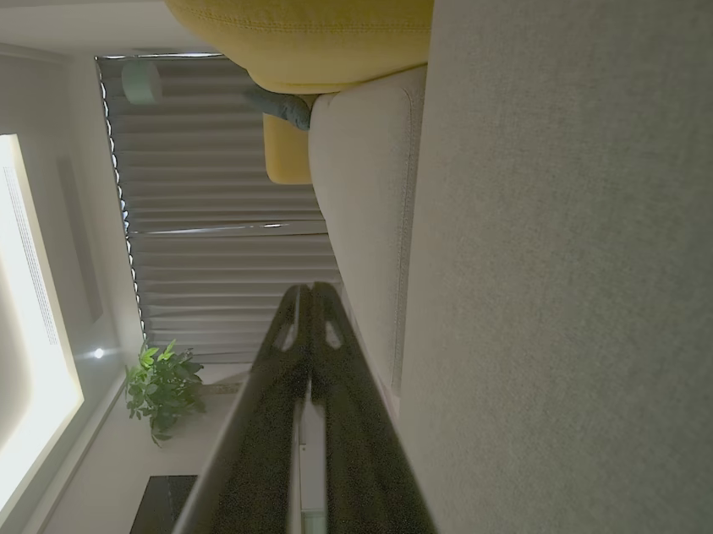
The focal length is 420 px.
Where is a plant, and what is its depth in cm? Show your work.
Pixel: (163, 386)
Endpoints: (130, 414), (193, 362)
Span in the image = √((193 − 130)² + (414 − 362)²) = 82 px
Actual span ≈ 72.5 cm
Depth = focal length × actual span / span in the image = 420 × 72.5 / 82 = 371.3 cm
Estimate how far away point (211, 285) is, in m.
4.283
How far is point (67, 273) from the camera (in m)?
3.517
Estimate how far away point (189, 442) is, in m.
3.457
